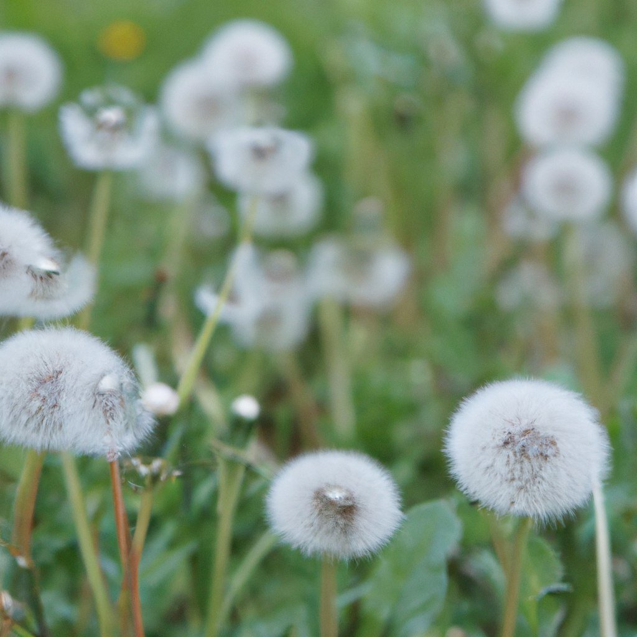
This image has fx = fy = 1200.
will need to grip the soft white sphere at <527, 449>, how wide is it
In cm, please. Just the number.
4.6
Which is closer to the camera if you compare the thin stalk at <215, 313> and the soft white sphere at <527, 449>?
soft white sphere
